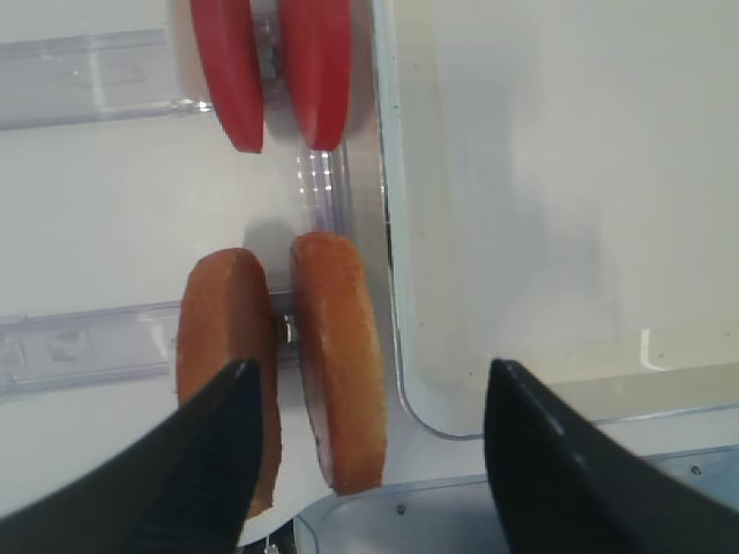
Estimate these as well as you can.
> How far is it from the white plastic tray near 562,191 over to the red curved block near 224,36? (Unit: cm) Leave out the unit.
16.2
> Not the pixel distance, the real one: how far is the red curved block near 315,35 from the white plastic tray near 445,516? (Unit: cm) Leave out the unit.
48.8
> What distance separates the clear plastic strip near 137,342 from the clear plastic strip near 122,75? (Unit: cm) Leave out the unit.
11.7
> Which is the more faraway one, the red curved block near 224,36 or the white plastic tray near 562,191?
white plastic tray
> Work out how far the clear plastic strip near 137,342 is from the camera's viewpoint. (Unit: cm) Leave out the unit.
25.9
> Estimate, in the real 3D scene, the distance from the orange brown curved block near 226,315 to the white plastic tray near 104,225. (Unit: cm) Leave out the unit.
11.1
